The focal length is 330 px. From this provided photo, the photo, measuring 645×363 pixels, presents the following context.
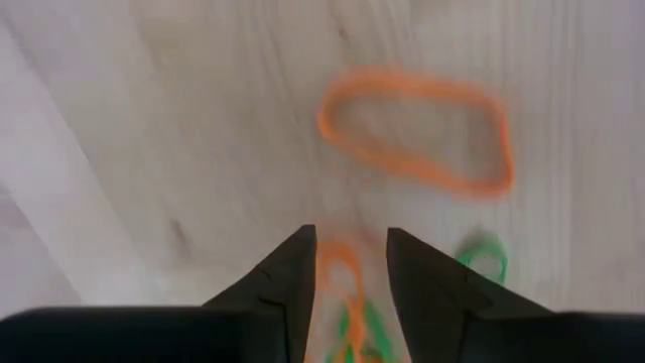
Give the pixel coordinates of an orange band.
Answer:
[415, 128]

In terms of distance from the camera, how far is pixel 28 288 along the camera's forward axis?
171 millimetres

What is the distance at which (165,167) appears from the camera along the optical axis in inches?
5.31

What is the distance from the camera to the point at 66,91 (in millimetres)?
127

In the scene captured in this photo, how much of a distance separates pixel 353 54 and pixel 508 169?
7.0 cm

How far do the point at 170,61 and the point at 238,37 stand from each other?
2.7 cm

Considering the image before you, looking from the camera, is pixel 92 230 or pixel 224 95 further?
pixel 92 230

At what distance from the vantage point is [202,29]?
4.45 inches

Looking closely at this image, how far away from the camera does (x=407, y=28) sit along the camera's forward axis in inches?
4.18

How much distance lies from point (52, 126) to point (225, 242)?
85 millimetres

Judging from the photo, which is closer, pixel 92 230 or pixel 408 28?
pixel 408 28

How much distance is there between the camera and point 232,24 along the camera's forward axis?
111mm

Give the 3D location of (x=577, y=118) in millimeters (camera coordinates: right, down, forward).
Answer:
(87, -22, 111)

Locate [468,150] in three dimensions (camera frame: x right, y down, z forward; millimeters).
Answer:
(53, -12, 119)

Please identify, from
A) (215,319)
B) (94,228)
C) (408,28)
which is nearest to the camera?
(215,319)

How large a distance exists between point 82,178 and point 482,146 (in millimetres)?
165

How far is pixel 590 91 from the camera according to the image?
107 millimetres

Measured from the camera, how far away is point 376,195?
129 mm
